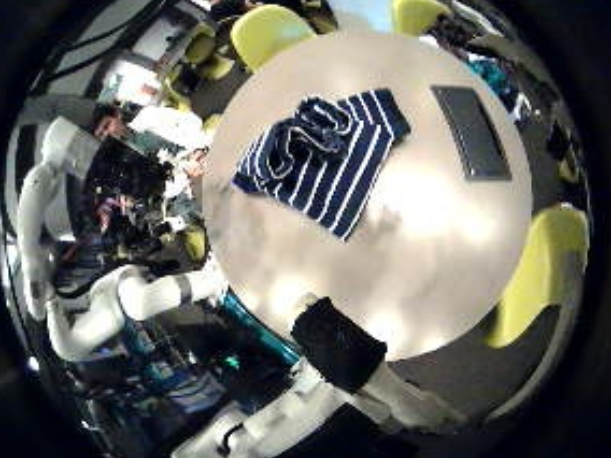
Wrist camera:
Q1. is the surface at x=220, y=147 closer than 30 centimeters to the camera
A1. no

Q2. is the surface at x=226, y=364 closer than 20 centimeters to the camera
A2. no

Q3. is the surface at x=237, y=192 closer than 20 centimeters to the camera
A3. no

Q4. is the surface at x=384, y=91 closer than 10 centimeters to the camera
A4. no

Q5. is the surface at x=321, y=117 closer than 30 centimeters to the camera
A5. yes

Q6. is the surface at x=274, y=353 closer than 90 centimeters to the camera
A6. yes

